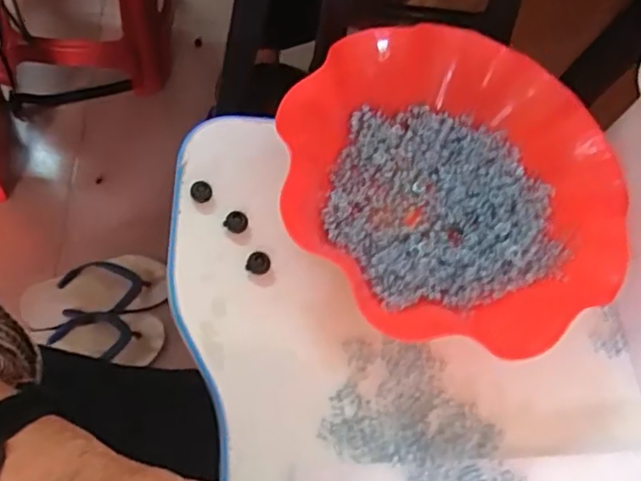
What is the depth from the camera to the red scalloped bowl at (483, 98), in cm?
42.6
